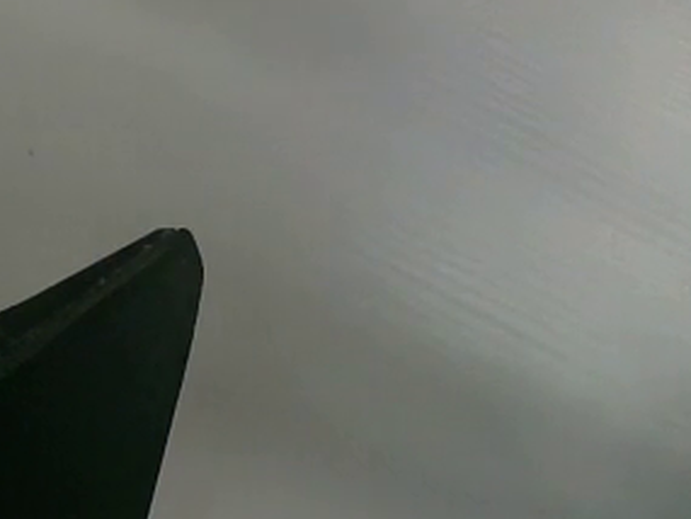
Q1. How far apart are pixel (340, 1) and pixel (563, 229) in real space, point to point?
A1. 12cm

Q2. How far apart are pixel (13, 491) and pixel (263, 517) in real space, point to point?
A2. 32cm

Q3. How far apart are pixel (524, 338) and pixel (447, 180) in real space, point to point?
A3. 7cm

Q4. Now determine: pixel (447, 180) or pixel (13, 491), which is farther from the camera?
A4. Pixel (447, 180)

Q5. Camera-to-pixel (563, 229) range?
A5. 35cm

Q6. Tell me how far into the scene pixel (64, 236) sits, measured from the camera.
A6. 39cm

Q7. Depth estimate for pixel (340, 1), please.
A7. 34cm

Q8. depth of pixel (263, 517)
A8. 41cm

